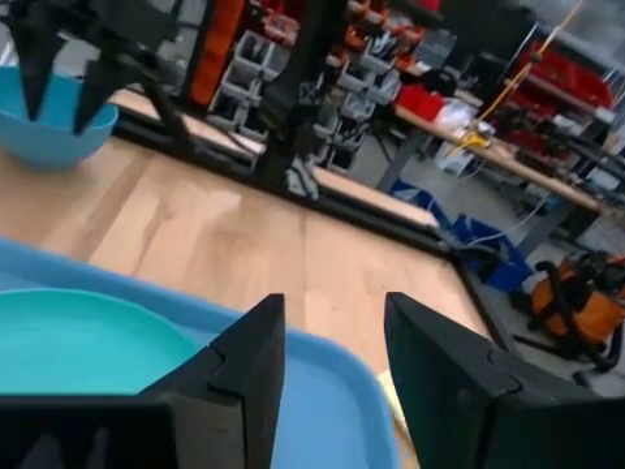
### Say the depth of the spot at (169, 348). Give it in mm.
334 mm

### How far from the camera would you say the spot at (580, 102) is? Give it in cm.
399.3 cm

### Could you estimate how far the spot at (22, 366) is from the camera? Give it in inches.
11.5 in

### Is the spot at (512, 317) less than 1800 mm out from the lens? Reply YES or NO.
NO

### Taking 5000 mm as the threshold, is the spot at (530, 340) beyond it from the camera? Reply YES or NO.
NO

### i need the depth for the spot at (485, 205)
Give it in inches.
153.8 in

